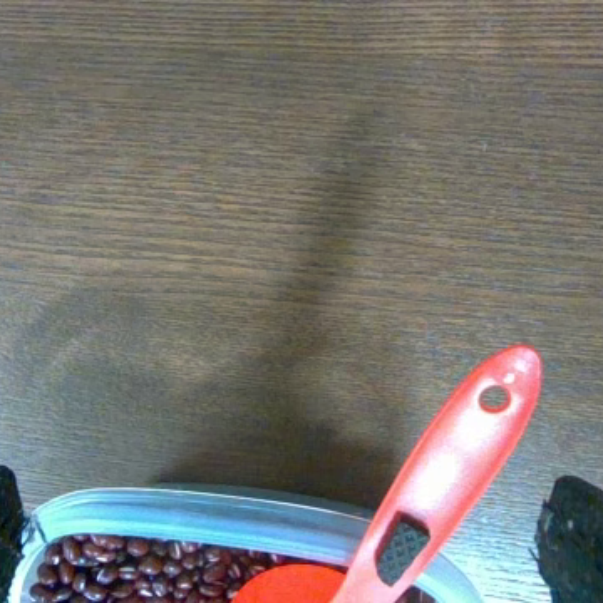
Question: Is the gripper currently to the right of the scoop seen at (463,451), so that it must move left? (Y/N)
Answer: N.

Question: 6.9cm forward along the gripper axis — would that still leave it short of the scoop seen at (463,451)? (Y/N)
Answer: N.

